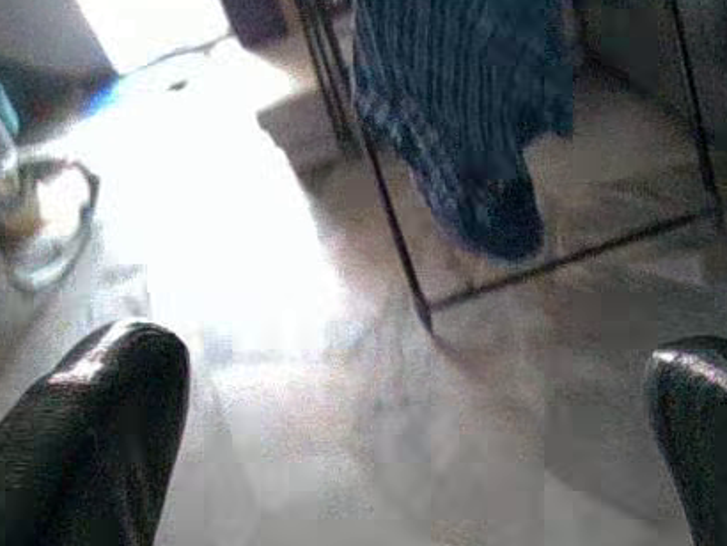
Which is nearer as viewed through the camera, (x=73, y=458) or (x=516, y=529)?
(x=73, y=458)

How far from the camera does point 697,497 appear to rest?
8.5 centimetres

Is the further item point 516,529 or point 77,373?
point 516,529

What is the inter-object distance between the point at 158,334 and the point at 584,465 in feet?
2.826

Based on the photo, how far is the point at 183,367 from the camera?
0.324ft

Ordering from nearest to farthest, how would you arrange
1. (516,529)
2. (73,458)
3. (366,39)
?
(73,458) → (366,39) → (516,529)

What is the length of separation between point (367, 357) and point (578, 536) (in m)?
0.448

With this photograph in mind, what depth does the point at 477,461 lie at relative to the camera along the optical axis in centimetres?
91.4

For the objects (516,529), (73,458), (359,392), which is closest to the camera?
(73,458)

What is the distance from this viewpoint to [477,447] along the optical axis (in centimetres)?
93.2

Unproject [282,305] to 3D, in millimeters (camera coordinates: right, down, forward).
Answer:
(-147, 62, 1318)

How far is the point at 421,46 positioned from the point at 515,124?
0.360ft

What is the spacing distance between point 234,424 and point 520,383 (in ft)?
1.437

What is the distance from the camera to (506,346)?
1.067 m

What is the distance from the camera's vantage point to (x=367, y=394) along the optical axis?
107.1 cm

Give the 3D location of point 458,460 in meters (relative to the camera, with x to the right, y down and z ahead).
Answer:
(0.125, 0.246, 0.925)

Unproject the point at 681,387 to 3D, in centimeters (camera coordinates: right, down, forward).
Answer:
(4.1, 1.5, 9.1)

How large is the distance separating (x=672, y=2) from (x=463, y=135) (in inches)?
25.73

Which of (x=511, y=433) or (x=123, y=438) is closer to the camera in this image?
(x=123, y=438)

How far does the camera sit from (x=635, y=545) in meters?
0.776

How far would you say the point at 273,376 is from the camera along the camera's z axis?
1.169 metres

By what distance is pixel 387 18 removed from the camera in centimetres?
61.0
